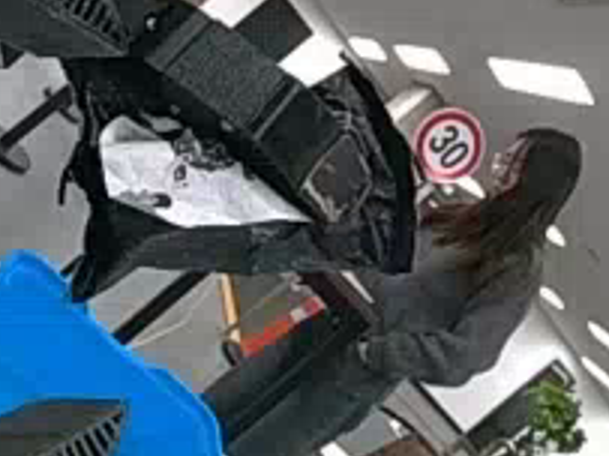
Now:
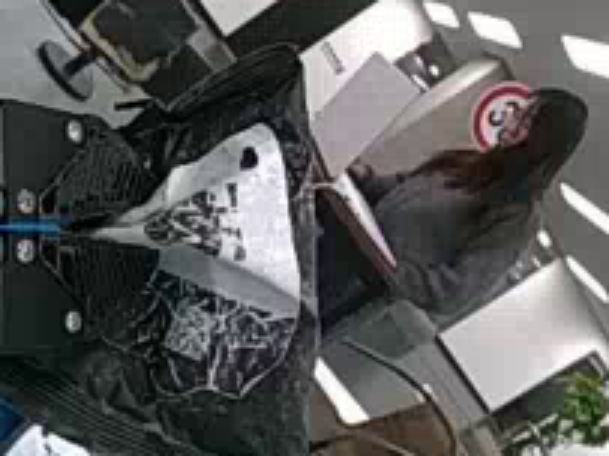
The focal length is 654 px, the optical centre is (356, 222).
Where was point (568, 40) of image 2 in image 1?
[494, 62]
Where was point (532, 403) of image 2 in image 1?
[504, 418]
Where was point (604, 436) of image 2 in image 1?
[578, 441]
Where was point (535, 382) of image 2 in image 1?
[504, 397]
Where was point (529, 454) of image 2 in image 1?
out of view
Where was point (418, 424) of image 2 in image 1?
out of view
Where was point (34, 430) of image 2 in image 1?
out of view
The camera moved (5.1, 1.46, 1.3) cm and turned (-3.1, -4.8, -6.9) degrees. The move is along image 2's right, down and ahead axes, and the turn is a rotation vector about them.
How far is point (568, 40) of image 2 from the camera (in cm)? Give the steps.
In image 1: (494, 62)
Lens distortion: small
Without the rotation = (494, 62) rotated by (3.1, 4.8, 6.9) degrees = (576, 42)
Parallax in x = 576 - 568 = 8 px, too small to triangulate
Estimated depth: about 458.4 cm
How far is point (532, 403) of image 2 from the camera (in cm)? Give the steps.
In image 1: (504, 418)
Lens distortion: small
Without the rotation = (504, 418) rotated by (3.1, 4.8, 6.9) degrees = (537, 403)
Parallax in x = 537 - 532 = 5 px, too small to triangulate
Estimated depth: about 749.0 cm
